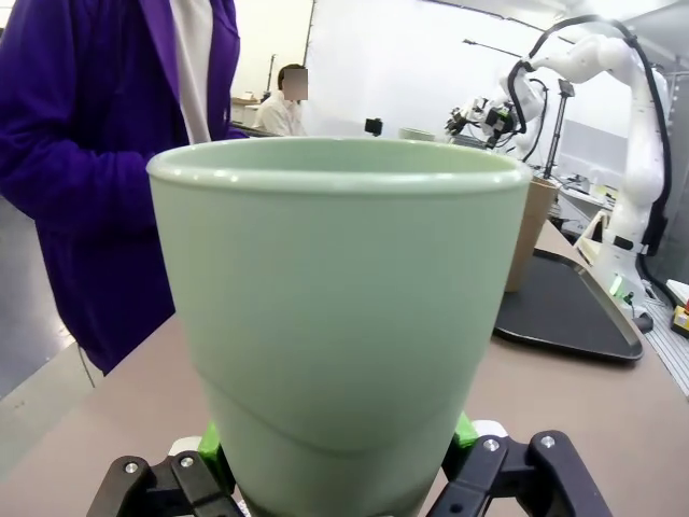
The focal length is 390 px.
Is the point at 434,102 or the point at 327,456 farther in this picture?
the point at 434,102

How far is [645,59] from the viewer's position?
62.9 cm

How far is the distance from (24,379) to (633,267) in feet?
7.149

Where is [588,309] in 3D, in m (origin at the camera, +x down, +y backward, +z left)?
(0.062, -0.484, -0.362)

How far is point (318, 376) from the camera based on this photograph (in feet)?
0.207

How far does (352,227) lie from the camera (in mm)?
52

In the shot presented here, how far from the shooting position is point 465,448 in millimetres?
99

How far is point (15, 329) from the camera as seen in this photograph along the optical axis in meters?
1.457

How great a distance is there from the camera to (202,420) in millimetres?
242

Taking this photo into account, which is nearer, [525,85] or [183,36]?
[183,36]

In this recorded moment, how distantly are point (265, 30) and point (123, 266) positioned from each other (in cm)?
353.0

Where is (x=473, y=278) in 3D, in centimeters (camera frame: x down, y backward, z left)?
(0.2, -6.2, -2.2)

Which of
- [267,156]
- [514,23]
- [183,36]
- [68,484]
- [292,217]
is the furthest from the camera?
[514,23]

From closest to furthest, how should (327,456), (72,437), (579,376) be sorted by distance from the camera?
(327,456)
(72,437)
(579,376)

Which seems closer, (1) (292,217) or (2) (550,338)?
(1) (292,217)

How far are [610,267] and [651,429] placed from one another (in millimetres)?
692

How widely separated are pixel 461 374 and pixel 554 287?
0.566 m

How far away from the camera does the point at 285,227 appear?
52mm

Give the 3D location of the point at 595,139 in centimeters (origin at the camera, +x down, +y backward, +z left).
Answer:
(-89.2, -222.7, -180.9)

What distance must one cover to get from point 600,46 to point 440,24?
2.680 m

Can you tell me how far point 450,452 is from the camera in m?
0.104

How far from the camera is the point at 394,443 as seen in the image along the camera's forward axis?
0.075 m

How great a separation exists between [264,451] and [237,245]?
1.92 inches
